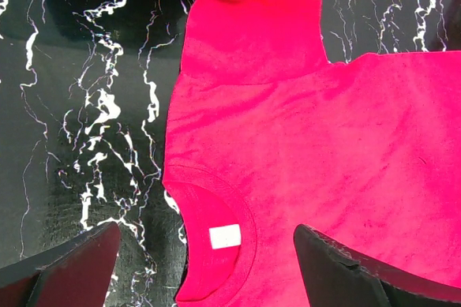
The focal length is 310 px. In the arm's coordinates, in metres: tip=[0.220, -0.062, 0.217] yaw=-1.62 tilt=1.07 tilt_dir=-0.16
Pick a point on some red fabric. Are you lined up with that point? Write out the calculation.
Red fabric: pixel (285, 138)
Going straight down, the gripper lands at: (169, 243)
Error right in the picture ~ 0.145 m
Error up in the picture ~ 0.137 m
Picture right, in the arm's axes = (cos(yaw), sin(yaw)) = (cos(-1.62), sin(-1.62)) = (-0.049, -0.999)
Picture up, in the arm's axes = (-sin(yaw), cos(yaw)) = (0.999, -0.049)
Move = error right * picture right + error up * picture up = 0.145 * (-0.049, -0.999) + 0.137 * (0.999, -0.049) = (0.130, -0.152) m
Target = tip + move = (0.220, -0.062) + (0.130, -0.152) = (0.350, -0.214) m
Distance to move = sqrt(0.130**2 + (-0.152)**2) = 0.200 m
Lined up (within 0.02 m)? 0.200 >= 0.02, so no
